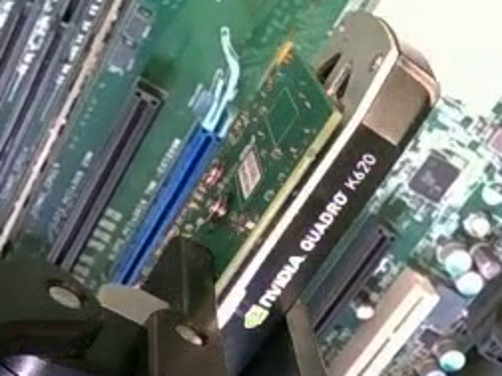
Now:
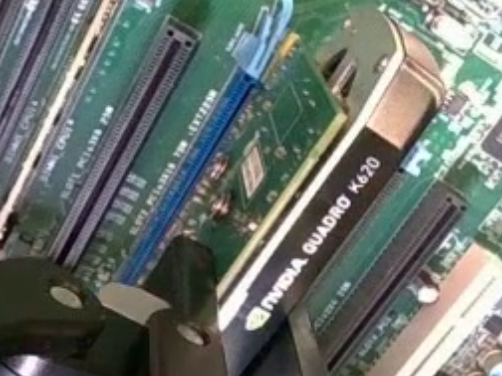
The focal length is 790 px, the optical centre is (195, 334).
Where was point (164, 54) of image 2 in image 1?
[133, 111]
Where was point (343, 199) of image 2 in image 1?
moved
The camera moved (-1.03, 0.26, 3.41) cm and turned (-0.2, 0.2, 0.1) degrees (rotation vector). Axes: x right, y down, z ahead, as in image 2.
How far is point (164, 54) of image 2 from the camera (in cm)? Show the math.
Same point in image 1: (133, 111)
Lens distortion: small
Without the rotation = (133, 111) rotated by (0.2, -0.2, -0.1) degrees = (130, 108)
Disparity in y = 108 - 54 = 54 px
Pixels from centre = 108 - 334 = -226 px
Depth = (focal length × move down - pixels from centre × move ahead) / disparity = (790 × 0.26 - (-226) × 3.41) / 54 = (205.4 - (-770.66)) / 54 = 976.06 / 54 = 18.1 cm
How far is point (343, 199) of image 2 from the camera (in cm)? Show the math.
Same point in image 1: it moved, so can't triangulate
Depth by eye ≈ 12.8 cm
